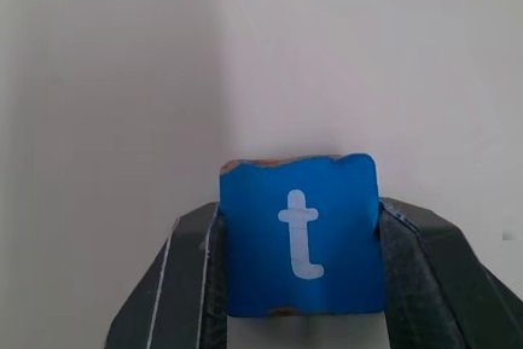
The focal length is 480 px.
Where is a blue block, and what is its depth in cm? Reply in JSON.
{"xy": [300, 217], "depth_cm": 9.7}
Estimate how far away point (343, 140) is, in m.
0.113
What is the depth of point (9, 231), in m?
0.110
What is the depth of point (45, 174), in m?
0.114
